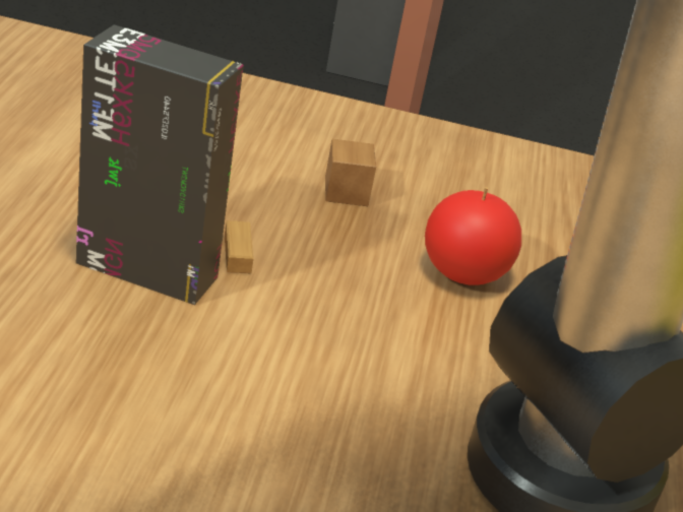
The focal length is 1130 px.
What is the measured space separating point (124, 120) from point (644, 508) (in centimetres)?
40.9

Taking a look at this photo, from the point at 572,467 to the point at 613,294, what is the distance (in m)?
0.127

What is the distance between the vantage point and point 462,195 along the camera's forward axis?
86.2 cm

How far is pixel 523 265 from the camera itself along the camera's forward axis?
3.017 ft

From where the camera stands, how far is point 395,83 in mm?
1987

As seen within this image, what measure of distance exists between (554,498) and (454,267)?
0.239m

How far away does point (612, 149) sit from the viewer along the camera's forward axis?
56.9 cm

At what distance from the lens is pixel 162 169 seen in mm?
757

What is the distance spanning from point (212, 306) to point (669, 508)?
33.8 cm

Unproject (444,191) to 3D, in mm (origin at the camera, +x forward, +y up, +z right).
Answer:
(998, 57, 91)

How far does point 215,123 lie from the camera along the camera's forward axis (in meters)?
0.727

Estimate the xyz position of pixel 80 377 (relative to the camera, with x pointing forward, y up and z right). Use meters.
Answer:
(0.728, -0.078, -0.166)

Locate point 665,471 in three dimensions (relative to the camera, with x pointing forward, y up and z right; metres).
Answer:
(0.690, -0.132, 0.198)

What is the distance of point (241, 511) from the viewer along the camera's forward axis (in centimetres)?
65.6

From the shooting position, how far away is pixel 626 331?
61.0 cm

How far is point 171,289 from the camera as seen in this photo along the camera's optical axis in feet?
2.647

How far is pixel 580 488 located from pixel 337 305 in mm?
244

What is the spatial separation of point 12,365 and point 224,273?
0.586 ft
